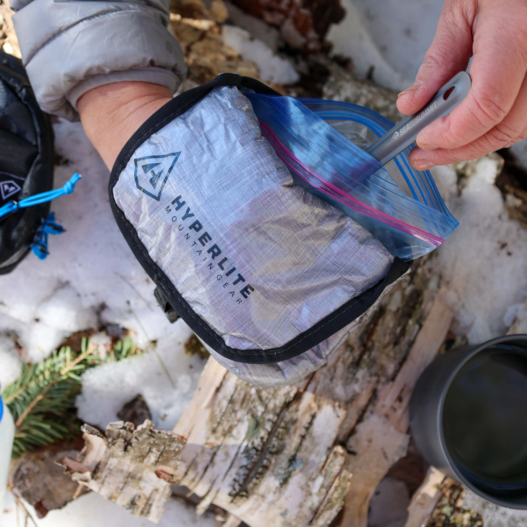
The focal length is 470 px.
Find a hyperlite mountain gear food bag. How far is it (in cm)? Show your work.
Location: (243, 237)
Endpoints: (151, 118), (333, 350)
Apparent size = sqrt((333 - 151)**2 + (350 - 118)**2) = 295 px
Actual size ~ 20.5 cm
Distance = focal length * actual size / apparent size = 470 * 20.5 / 295 = 32.7 cm
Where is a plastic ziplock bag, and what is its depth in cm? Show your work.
Location: (355, 172)
Endpoints: (246, 93), (442, 241)
Apparent size = sqrt((442 - 246)**2 + (241 - 93)**2) = 246 px
Actual size ~ 17.5 cm
Distance = focal length * actual size / apparent size = 470 * 17.5 / 246 = 33.4 cm
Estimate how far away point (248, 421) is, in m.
0.426
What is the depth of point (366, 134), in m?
0.391
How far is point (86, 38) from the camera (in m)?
0.356
